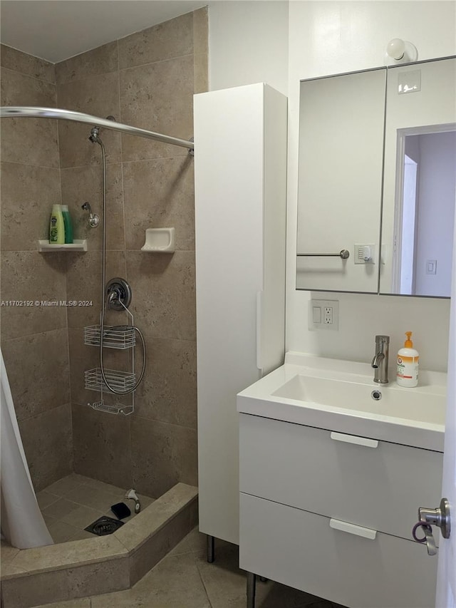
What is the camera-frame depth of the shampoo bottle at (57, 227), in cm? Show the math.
Opposite edges: (57, 204), (56, 244)
Actual size across the line of sight ≈ 21.7 cm
Apparent size = √((57 − 56)² + (244 − 204)²) = 40 px
Focal length ≈ 480 px
Depth = focal length × actual size ÷ apparent size = 480 × 21.7 ÷ 40 = 260.4 cm
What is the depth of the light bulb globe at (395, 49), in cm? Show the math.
Opposite edges: (396, 38), (396, 60)
Actual size across the line of sight ≈ 7.5 cm
Apparent size = 60 − 38 = 22 px
Depth = focal length × actual size ÷ apparent size = 480 × 7.5 ÷ 22 = 163.6 cm
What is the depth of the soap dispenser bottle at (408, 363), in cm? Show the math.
Opposite edges: (408, 331), (407, 388)
Actual size across the line of sight ≈ 20.3 cm
Apparent size = √((408 − 407)² + (388 − 331)²) = 57 px
Depth = focal length × actual size ÷ apparent size = 480 × 20.3 ÷ 57 = 170.9 cm
